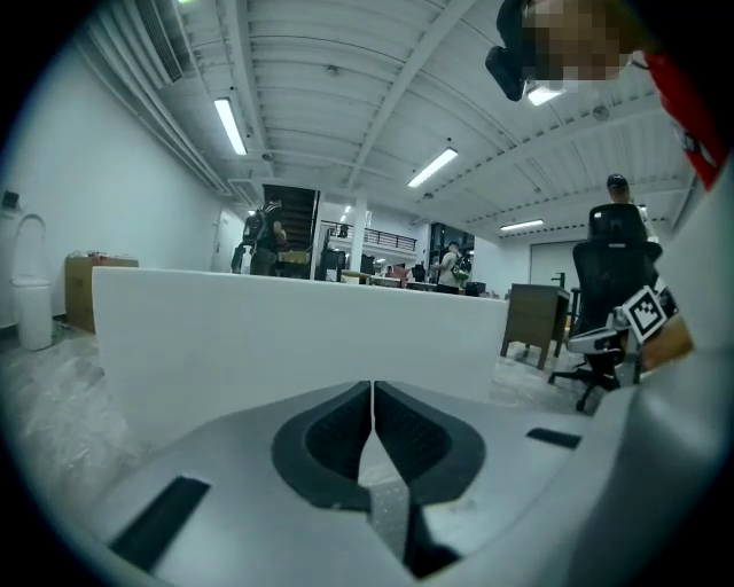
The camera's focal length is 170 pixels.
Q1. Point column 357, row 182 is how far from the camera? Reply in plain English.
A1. The depth of point column 357, row 182 is 349.4 cm.

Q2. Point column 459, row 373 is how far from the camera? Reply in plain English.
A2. The depth of point column 459, row 373 is 48.3 cm.

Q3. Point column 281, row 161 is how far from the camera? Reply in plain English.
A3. The depth of point column 281, row 161 is 270.2 cm.

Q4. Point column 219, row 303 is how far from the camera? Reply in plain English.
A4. The depth of point column 219, row 303 is 27.8 cm.

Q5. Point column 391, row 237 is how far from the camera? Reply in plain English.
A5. The depth of point column 391, row 237 is 605.2 cm.

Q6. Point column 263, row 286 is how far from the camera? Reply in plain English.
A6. The depth of point column 263, row 286 is 30.1 cm.

